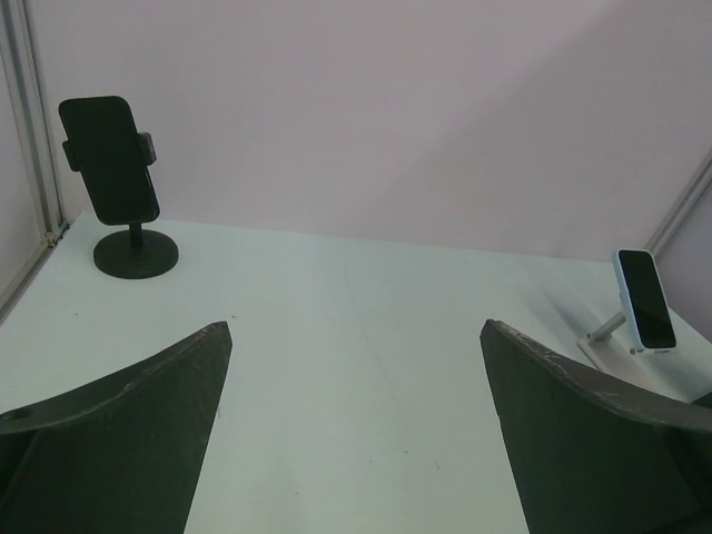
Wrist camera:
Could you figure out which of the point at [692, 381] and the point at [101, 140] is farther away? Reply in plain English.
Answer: The farther one is the point at [692, 381].
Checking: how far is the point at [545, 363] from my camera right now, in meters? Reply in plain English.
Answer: The depth is 0.101 meters.
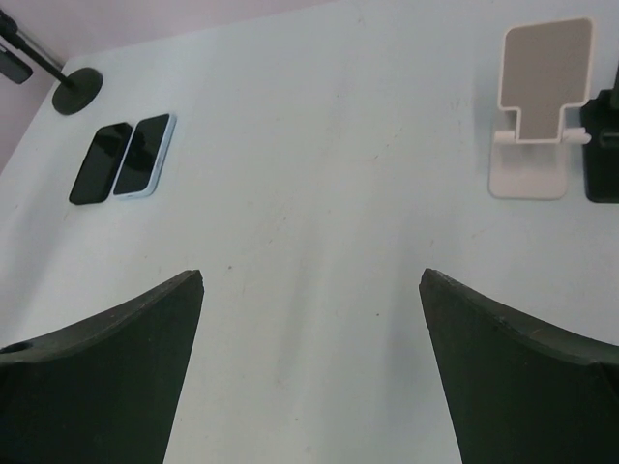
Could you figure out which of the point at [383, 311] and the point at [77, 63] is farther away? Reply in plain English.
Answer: The farther one is the point at [77, 63].
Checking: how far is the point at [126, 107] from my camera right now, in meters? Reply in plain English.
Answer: The depth is 0.665 meters.
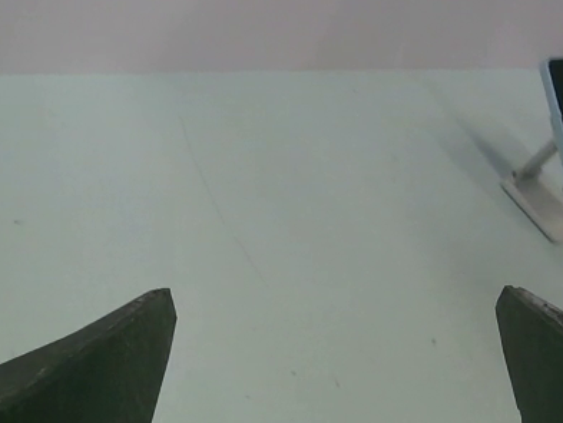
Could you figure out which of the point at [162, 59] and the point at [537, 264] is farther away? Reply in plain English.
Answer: The farther one is the point at [162, 59].
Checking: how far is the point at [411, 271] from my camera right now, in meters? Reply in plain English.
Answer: The depth is 0.550 meters.
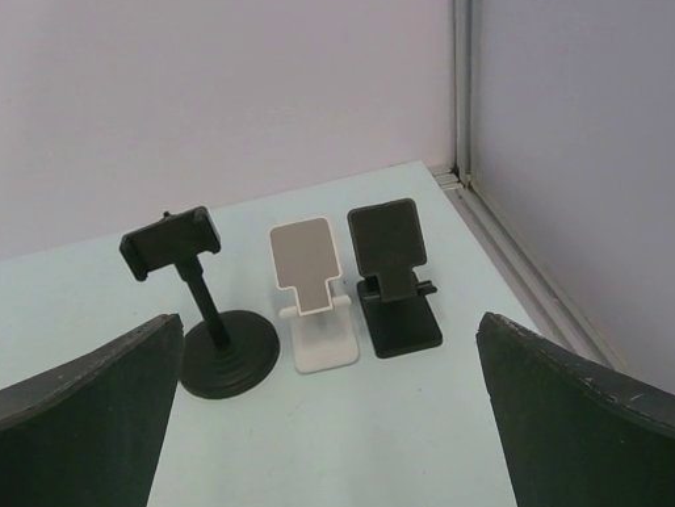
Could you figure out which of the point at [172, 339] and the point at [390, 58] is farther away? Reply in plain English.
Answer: The farther one is the point at [390, 58].
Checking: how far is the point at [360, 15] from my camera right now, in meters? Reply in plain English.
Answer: The depth is 0.668 meters.
